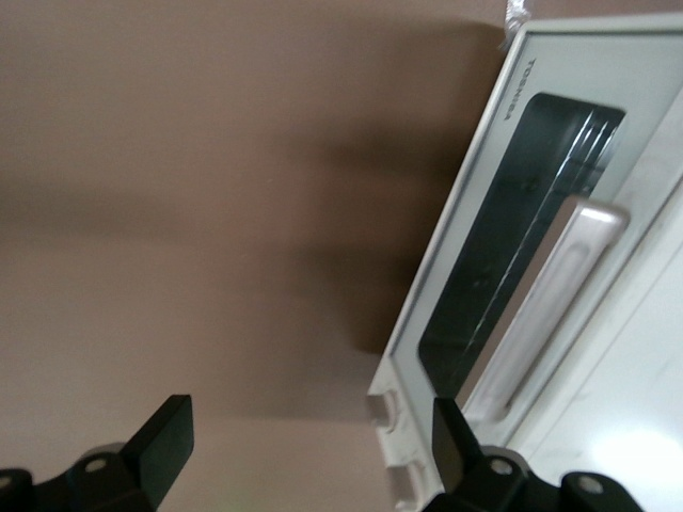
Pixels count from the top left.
(1) How far ahead of the fingertips is the silver handle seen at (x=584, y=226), measured along the gripper's pointing direction? No need to be exact.
Solution: about 35 millimetres
(2) What is the lateral distance, with direction, from the gripper tips to the silver handle? No need to be exact.
Solution: 115 millimetres to the right
